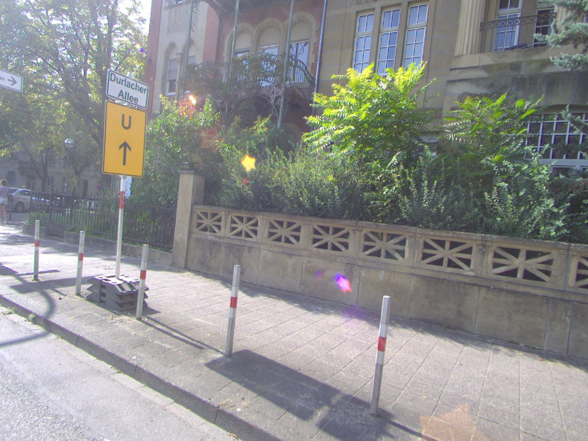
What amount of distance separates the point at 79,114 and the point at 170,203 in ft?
49.0

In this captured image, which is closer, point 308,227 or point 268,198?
point 308,227

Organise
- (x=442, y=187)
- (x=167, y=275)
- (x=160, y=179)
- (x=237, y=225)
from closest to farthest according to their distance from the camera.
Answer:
(x=442, y=187) < (x=167, y=275) < (x=237, y=225) < (x=160, y=179)

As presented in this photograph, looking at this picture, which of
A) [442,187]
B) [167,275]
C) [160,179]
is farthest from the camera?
[160,179]

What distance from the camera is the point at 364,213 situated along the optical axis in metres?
6.62

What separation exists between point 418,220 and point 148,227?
21.3 feet

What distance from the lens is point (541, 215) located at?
201 inches

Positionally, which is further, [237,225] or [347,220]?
[237,225]

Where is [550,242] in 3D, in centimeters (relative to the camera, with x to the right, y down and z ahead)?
(337, 28, 489)

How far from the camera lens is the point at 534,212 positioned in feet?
17.2

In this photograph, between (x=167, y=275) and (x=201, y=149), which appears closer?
(x=167, y=275)

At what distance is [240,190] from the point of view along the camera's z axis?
716 cm

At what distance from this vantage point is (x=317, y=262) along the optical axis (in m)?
6.36

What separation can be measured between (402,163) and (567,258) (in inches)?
114

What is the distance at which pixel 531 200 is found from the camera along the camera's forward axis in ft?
18.4

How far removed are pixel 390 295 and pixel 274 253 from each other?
2207 millimetres

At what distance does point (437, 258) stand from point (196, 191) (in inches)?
197

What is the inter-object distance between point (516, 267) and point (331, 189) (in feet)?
9.70

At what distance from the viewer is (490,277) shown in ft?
16.9

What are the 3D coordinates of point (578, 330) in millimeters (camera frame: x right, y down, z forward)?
(3582, 1336, 4686)

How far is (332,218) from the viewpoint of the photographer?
254 inches

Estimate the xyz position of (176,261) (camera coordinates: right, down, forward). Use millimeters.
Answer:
(-2580, 852, 7814)

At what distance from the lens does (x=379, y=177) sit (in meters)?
6.04
